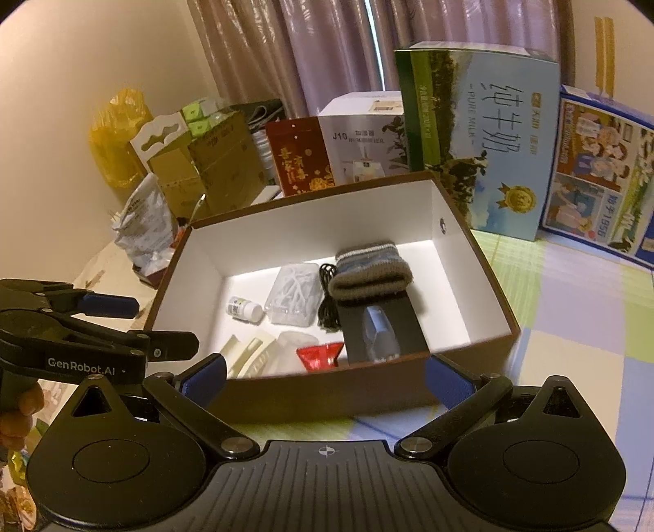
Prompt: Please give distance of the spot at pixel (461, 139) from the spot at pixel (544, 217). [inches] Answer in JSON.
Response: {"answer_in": 7.5}

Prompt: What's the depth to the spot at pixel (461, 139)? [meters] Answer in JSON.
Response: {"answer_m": 0.336}

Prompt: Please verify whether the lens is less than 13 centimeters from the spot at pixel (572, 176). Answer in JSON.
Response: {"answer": false}

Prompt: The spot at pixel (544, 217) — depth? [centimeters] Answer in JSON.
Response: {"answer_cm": 38.2}

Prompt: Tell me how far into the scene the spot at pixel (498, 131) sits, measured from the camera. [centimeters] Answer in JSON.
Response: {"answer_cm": 30.0}

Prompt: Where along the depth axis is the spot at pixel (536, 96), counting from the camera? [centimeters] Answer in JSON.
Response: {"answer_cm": 23.8}

